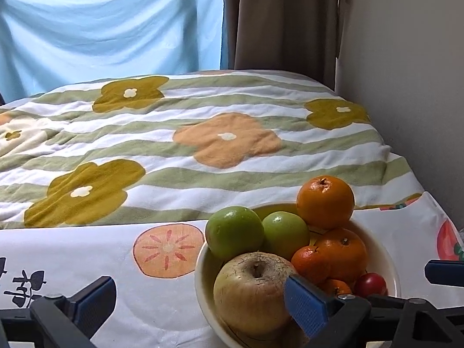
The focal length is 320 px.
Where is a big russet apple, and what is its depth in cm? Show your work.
Position in the image: (251, 291)
Edges: (245, 335), (261, 252)
Span in pixels = sqrt((261 - 245)^2 + (335 - 252)^2) = 85 px
True span: about 6.9 cm
Distance from the camera = focal length * true span / span in pixels = 320 * 6.9 / 85 = 26.0 cm
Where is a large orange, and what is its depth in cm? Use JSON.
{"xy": [325, 202], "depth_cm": 29.7}
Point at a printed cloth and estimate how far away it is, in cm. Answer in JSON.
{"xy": [54, 254], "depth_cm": 35.4}
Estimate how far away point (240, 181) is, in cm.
72.8
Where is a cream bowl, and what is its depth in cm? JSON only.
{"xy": [206, 293], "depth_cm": 27.4}
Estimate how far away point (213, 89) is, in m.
1.074
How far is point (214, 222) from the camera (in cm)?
29.1
